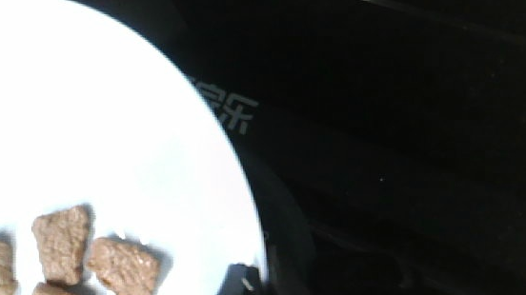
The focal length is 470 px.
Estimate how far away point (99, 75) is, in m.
0.136
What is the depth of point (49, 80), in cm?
14.6
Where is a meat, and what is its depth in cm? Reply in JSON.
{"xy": [60, 232], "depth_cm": 15.7}
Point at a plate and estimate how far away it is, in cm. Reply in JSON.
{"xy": [72, 114], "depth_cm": 15.1}
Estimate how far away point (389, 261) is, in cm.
17.1
